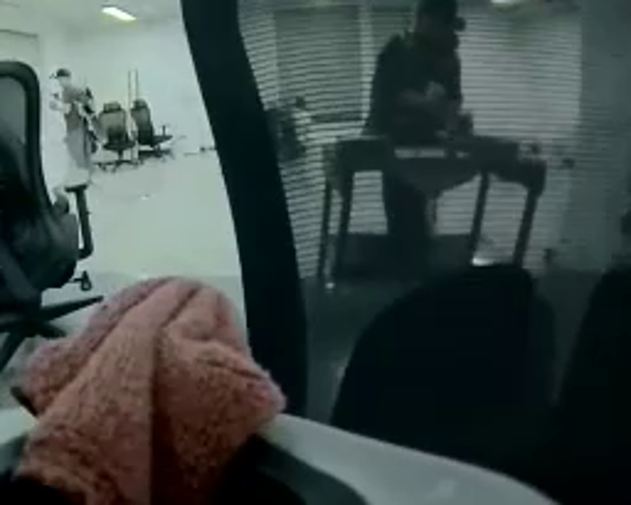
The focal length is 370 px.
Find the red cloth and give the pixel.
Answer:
(141,407)

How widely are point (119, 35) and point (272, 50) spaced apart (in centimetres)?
601.2

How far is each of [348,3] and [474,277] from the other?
0.184 m

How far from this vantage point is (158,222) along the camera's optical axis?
296.2cm

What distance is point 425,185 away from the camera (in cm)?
23.9

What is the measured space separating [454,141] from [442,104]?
23mm

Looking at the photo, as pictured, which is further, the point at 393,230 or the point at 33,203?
the point at 33,203

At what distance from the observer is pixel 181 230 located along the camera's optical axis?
9.280 feet

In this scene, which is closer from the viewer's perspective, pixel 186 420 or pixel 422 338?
pixel 186 420

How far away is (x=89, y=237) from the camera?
105.8 centimetres

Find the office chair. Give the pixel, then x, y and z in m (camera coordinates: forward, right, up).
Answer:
(469, 343), at (0.257, 0.101, -0.058)

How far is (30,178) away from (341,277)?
0.866 meters

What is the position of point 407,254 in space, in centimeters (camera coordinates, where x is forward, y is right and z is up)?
(24.3, 5.6, -0.2)

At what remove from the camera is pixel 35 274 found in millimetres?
786

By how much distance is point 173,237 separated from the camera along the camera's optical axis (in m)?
2.694

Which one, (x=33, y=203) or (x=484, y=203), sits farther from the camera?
(x=33, y=203)

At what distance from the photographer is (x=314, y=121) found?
22.9 centimetres

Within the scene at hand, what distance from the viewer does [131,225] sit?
2876mm

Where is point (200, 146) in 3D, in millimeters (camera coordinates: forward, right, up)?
(5574, -1715, 1679)
